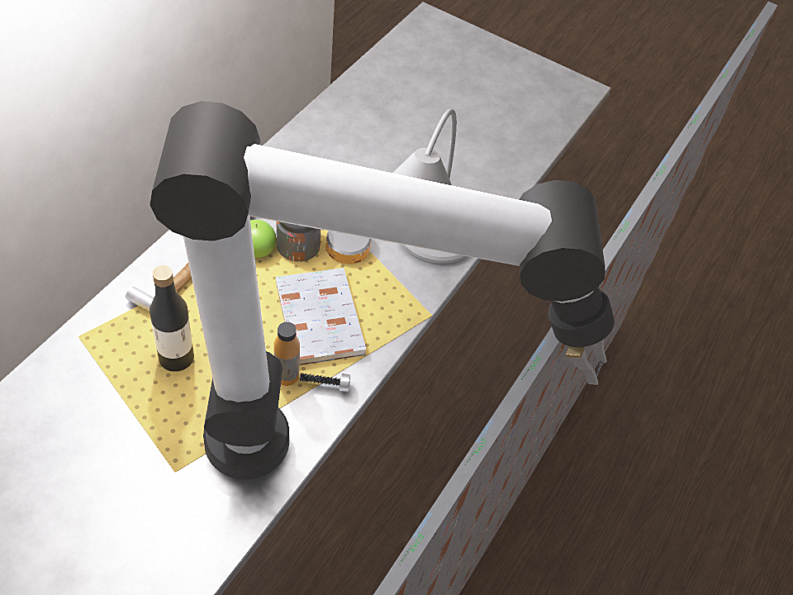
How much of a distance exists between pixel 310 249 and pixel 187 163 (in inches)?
30.35

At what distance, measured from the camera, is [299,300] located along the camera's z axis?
65.97 inches

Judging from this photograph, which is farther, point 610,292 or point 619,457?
point 619,457

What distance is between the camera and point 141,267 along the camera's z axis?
67.42 inches

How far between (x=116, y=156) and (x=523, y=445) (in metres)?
1.04

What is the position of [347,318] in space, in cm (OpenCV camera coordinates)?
(-8.8, 3.8, 166.1)

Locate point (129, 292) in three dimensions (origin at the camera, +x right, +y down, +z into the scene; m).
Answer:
(-0.473, -0.008, 1.642)

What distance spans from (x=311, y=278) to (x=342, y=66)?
1.79 metres

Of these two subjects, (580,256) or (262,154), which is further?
(580,256)

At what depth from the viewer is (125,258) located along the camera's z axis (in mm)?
2194

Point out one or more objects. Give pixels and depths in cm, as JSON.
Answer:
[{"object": "bottle", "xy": [170, 322], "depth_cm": 147.2}, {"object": "can", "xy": [347, 247], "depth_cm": 174.0}]

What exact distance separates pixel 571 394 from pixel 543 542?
387 millimetres

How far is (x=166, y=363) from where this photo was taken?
1.56m

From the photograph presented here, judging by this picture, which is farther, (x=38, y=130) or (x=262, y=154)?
(x=38, y=130)

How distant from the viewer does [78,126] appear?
71.47 inches

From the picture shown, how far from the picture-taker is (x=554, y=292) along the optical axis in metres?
1.17

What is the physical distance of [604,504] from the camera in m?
2.36

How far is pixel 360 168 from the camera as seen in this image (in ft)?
3.51
